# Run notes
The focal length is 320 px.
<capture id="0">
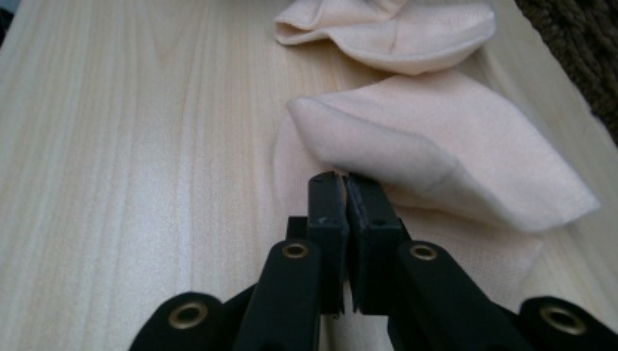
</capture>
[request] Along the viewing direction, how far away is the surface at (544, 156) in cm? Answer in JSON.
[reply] {"estimate_cm": 10.2}
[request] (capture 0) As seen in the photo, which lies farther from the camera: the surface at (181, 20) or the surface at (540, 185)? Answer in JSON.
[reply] {"estimate": "surface at (181, 20)"}
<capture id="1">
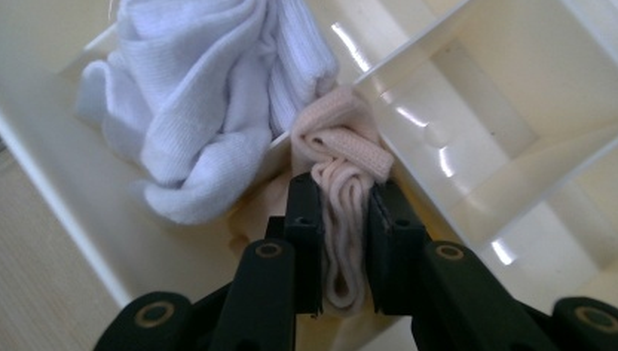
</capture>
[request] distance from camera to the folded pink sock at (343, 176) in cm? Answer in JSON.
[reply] {"estimate_cm": 7.6}
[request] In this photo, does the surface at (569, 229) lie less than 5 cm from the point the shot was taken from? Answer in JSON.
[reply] {"estimate": false}
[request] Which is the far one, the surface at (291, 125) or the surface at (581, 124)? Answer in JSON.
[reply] {"estimate": "surface at (581, 124)"}
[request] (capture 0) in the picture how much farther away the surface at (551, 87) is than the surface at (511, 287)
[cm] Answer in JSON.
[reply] {"estimate_cm": 5.5}
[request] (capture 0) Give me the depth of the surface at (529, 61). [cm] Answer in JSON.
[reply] {"estimate_cm": 16.1}
